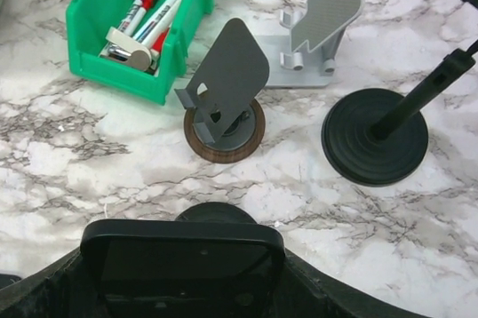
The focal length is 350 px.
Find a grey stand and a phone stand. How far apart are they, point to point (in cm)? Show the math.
Grey stand: pixel (301, 56), depth ≈ 36.5 cm
Phone stand: pixel (224, 120), depth ≈ 33.0 cm
Difference across the image ≈ 11.4 cm
Depth difference = 36.5 - 33.0 = 3.5 cm
Distance = sqrt(difference across the image^2 + depth difference^2) = sqrt(11.4^2 + 3.5^2) = 11.9 cm
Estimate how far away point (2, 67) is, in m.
0.441
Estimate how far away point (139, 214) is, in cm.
39.6
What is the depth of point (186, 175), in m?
0.400
